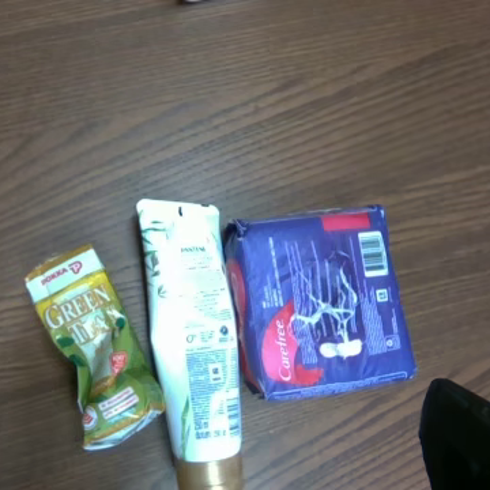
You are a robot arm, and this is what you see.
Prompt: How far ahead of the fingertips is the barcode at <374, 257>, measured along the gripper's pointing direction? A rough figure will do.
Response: About 21 cm.

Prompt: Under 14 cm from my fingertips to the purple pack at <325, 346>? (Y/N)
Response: N.

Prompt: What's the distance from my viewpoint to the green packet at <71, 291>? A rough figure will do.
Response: About 30 cm.

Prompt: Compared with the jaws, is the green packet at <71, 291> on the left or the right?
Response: Left.

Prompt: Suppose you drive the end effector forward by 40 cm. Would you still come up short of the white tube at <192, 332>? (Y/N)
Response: N.

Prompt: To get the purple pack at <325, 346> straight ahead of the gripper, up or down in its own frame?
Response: Down.

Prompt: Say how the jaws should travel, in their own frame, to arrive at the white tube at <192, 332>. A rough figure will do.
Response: Right 1 cm; down 12 cm; forward 19 cm.

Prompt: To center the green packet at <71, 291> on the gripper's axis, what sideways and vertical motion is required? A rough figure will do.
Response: Left 8 cm; down 9 cm.

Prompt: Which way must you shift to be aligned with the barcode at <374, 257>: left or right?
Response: Right.

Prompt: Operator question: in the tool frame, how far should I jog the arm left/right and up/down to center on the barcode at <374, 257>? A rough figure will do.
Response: Right 14 cm; down 8 cm.

